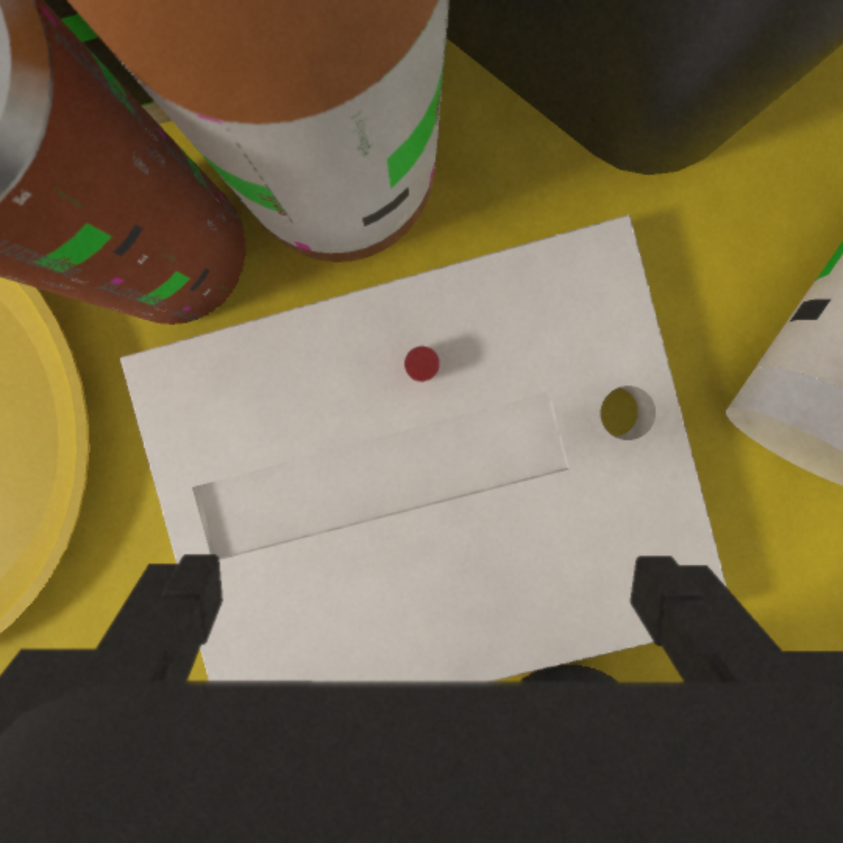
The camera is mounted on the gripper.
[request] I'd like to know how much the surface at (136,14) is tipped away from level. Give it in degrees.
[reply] About 63 degrees
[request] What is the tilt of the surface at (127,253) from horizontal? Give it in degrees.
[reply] About 90 degrees
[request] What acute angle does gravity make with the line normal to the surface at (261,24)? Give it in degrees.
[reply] About 63 degrees
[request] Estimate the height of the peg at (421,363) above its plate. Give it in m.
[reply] About 0.012 meters
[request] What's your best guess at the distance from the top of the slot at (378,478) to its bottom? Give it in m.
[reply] About 0.005 meters
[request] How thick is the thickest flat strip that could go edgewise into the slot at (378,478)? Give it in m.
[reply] About 0.026 meters
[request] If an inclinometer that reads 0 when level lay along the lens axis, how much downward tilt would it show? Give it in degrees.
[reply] About 88 degrees
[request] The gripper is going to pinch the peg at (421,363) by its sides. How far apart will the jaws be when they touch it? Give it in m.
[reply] About 0.011 meters
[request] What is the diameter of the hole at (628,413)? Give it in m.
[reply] About 0.018 meters
